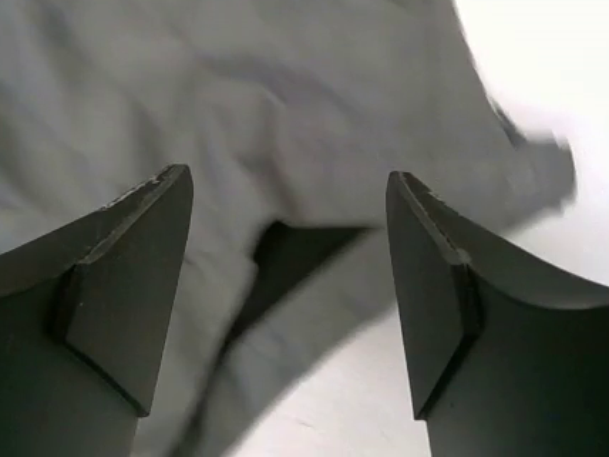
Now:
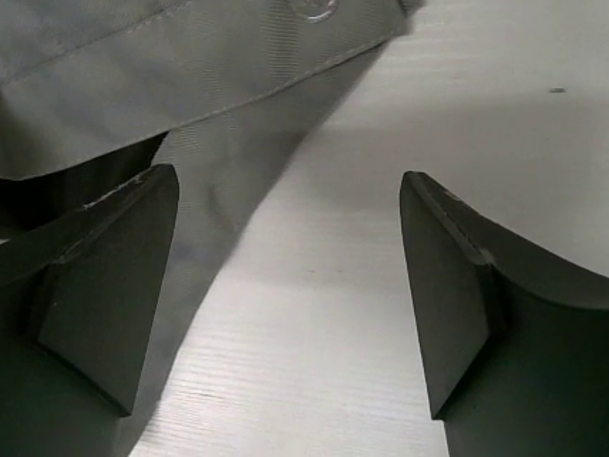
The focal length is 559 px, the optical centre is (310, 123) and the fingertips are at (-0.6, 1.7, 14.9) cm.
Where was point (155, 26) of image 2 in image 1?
[424, 164]
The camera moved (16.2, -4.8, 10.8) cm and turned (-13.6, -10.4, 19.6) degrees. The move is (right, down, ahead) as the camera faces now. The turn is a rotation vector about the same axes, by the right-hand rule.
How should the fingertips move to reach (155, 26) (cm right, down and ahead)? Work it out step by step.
Match in image 1: (424, 164)
Lens distortion: small
Without the rotation = (424, 164) rotated by (13.6, 10.4, -19.6) degrees = (521, -31)
Shift in x = 521 - 155 = 366 px
Pixels from centre = 521 - 310 = 211 px
Depth = (focal length * move right - pixels from centre * move ahead) / shift = (559 * 16.2 - 211 * 10.8) / 366 = (9055.8 - 2278.8) / 366 = 6777 / 366 = 18.5 cm
Right of the camera = (x - centre x) * depth / focal length = (155 - 310) * 18.5 / 559 = -5.1 cm
Down from the camera = (y - centre y) * depth / focal length = (26 - 123) * 18.5 / 559 = -3.2 cm
From the fingertips = (right, down, depth) - fingertips = (-5.1, -3.2, 18.5) - (-0.6, 1.7, 14.9) = (-4.5, -4.9, 3.6) cm
Between the fingers? no
